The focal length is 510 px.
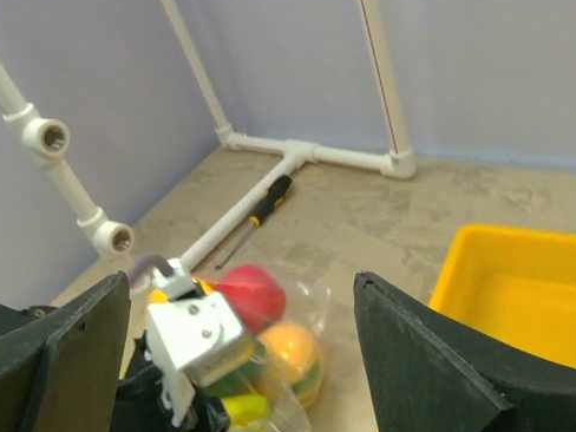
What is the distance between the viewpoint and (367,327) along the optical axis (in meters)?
0.134

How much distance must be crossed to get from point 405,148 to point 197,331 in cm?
52.0

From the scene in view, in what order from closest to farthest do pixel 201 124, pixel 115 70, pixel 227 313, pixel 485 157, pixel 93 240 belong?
pixel 227 313
pixel 93 240
pixel 485 157
pixel 115 70
pixel 201 124

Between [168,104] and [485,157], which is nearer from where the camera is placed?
[485,157]

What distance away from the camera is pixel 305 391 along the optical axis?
1.651 feet

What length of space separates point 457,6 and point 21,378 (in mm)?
698

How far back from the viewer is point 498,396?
6.8cm

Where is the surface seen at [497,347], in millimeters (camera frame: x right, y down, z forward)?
(36, 23, 92)

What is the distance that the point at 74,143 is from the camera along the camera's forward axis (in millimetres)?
805

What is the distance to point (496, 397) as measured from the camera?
0.069 metres

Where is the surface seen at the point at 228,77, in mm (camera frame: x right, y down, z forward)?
(-115, -265, 966)

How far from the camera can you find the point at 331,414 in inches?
20.30

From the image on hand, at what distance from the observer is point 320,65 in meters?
0.826

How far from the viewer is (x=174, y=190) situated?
3.085 feet

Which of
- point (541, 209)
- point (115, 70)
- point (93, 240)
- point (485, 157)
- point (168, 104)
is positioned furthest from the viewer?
point (168, 104)

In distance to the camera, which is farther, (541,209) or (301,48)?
(301,48)

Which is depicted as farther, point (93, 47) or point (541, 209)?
point (93, 47)

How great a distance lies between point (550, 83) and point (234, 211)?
45.7 cm

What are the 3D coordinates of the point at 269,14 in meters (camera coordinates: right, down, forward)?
(-0.031, -0.326, 0.818)

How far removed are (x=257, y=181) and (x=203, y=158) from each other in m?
0.193

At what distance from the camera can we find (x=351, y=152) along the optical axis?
0.819 m

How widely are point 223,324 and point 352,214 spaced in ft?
1.553

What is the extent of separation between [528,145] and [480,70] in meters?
0.126
